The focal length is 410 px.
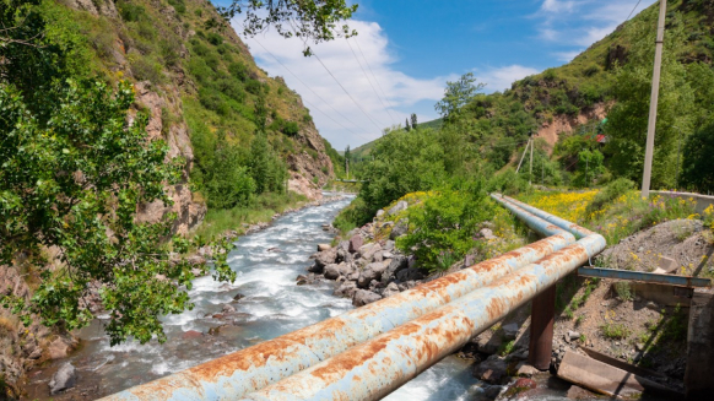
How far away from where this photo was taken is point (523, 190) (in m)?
30.9

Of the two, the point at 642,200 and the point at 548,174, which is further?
the point at 548,174

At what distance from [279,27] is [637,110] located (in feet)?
80.5

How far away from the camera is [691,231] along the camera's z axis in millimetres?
9200

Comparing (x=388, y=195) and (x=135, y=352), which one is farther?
(x=388, y=195)

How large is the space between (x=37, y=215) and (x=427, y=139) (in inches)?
1597

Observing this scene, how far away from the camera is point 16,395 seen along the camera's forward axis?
315 inches

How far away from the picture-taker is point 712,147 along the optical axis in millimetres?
26070

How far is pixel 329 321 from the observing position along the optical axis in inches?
138

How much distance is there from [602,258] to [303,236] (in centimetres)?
2488

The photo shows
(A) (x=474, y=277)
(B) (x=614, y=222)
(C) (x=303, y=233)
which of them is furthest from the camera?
(C) (x=303, y=233)

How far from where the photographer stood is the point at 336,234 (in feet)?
109

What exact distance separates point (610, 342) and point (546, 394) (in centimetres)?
182

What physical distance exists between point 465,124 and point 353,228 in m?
36.2

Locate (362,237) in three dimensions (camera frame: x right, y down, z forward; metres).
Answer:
(0.34, 2.29, 25.67)

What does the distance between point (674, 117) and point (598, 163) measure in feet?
138

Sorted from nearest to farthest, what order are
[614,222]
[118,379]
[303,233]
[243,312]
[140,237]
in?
1. [140,237]
2. [118,379]
3. [614,222]
4. [243,312]
5. [303,233]

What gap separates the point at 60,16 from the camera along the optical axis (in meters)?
19.0

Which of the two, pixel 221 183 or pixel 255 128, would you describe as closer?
pixel 221 183

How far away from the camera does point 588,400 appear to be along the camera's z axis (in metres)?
7.22

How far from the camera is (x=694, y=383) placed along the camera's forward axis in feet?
22.2

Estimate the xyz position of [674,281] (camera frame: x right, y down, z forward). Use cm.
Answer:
(561, 143, 737)

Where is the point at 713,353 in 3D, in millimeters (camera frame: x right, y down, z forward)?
(5758, 2478, 6745)
